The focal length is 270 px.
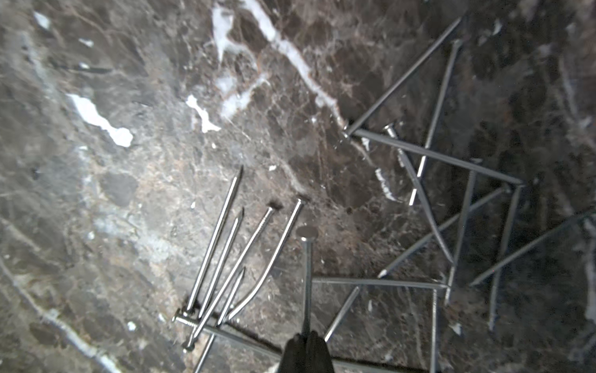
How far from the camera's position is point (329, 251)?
134mm

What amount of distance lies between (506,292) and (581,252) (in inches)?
1.71

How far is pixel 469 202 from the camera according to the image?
0.430 feet

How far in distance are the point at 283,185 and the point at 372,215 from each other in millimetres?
46

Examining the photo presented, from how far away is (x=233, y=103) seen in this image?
12.2 centimetres

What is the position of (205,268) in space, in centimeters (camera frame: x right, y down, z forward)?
(-4.6, 3.8, 13.1)

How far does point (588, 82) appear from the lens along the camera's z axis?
12.4 centimetres

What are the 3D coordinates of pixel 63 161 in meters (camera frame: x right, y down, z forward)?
(-0.108, -0.011, 0.124)

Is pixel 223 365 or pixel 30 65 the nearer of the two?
pixel 30 65

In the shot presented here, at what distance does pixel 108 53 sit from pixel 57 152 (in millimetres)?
49

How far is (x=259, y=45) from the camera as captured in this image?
11.9cm

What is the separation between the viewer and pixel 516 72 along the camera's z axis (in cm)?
12.3

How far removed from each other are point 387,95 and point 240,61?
0.067 m

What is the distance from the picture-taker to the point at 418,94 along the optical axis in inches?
4.86

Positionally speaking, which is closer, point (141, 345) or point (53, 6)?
point (53, 6)

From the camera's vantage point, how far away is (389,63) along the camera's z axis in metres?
0.121

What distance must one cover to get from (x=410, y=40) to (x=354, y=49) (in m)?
0.026

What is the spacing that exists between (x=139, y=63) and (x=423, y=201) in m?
0.142

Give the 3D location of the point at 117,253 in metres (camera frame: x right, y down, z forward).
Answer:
(-0.089, 0.031, 0.132)

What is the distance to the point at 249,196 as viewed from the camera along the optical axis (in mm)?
129

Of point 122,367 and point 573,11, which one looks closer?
point 573,11
